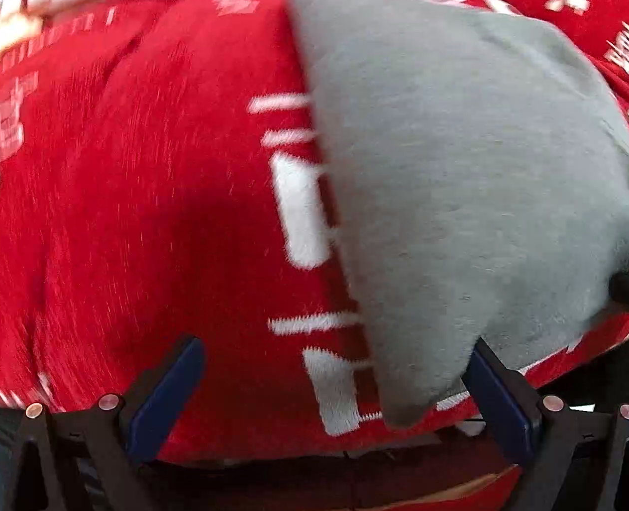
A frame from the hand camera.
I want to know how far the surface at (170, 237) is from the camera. The surface at (170, 237) appears at a camera distance of 13.2 centimetres.
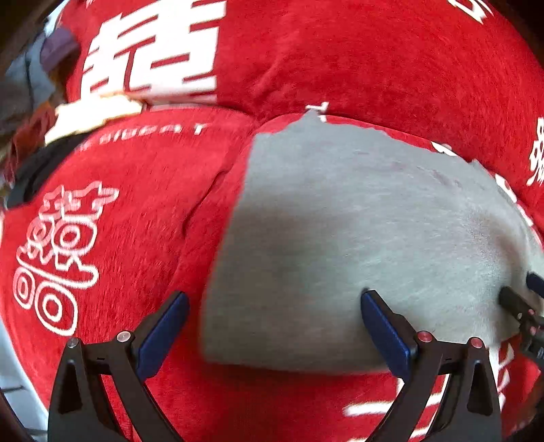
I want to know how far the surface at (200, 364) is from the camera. The surface at (200, 364) appears at a camera distance of 10.4 centimetres.
